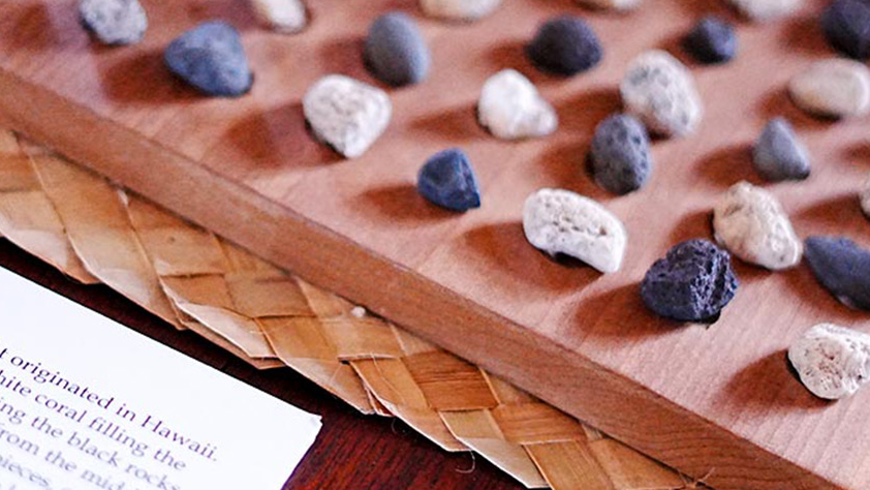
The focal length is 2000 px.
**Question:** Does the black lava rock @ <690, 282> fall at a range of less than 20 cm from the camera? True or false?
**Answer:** false

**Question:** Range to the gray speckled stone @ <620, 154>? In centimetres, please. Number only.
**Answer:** 41

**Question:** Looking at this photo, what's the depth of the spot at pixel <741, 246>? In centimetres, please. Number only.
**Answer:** 40

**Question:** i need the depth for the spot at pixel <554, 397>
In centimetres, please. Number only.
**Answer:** 39

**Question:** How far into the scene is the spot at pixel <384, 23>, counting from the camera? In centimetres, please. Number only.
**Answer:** 43

